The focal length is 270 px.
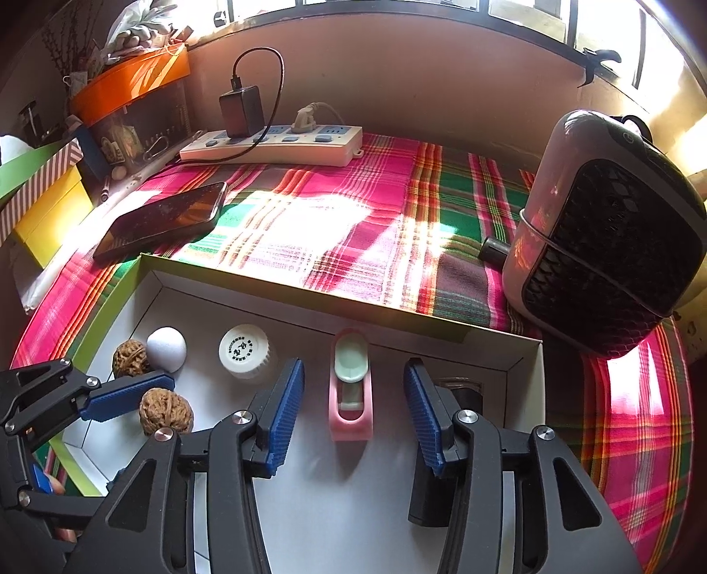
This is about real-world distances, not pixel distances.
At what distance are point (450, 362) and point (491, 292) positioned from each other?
6.4 cm

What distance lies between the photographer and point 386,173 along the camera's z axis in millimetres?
265

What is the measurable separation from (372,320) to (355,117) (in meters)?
0.377

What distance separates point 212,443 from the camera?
61 millimetres

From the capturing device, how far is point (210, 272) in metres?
0.133

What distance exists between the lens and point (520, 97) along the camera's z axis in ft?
0.853

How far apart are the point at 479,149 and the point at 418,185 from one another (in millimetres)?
190

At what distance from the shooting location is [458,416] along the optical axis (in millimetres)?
75

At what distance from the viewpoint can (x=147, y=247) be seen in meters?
0.198

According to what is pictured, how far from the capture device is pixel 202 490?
90 millimetres

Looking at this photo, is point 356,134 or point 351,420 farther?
point 356,134

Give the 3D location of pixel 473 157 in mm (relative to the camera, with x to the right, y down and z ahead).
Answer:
(159, -174, 308)

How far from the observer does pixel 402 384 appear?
0.127 m

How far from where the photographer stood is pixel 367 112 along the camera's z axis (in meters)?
0.359

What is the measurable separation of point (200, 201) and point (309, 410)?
215 millimetres

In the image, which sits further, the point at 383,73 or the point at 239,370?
the point at 383,73

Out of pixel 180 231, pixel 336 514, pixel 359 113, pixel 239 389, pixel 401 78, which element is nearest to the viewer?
pixel 336 514

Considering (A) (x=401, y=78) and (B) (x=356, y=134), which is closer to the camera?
(B) (x=356, y=134)

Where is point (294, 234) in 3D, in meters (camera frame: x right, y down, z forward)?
(-0.044, -0.039, 0.199)

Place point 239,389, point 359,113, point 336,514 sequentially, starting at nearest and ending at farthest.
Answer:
point 336,514 → point 239,389 → point 359,113

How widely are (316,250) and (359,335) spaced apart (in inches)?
3.44

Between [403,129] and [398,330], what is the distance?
36.0 centimetres

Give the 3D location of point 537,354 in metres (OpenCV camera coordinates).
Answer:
(0.083, 0.030, 0.100)
